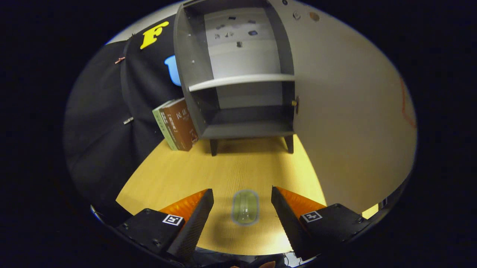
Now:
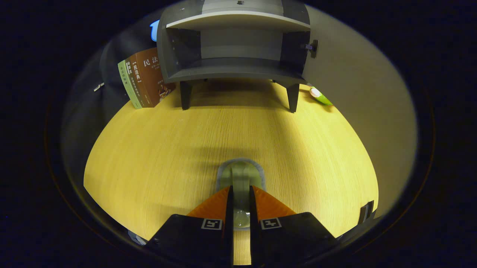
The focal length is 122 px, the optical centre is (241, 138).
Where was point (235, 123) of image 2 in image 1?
[249, 166]
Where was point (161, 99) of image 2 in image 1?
[193, 144]
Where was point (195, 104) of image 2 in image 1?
[220, 150]
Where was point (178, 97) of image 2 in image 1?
[207, 145]
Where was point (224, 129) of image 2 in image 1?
[242, 171]
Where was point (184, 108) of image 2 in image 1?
[213, 154]
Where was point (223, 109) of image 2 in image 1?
[241, 155]
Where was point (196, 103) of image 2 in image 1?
[221, 150]
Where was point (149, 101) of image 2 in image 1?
[185, 147]
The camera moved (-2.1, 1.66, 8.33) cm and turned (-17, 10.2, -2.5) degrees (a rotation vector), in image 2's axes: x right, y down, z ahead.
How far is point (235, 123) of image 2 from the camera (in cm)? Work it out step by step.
In image 1: (249, 166)
Lens distortion: small
Without the rotation = (249, 166) rotated by (17, -10.2, 2.5) degrees = (227, 129)
Disparity in x = 227 - 235 = -8 px, too small to triangulate
Depth by eye ≈ 17.8 cm
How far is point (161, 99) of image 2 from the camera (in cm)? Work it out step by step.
In image 1: (193, 144)
Lens distortion: too large to triangulate
Depth by eye ≈ 21.0 cm
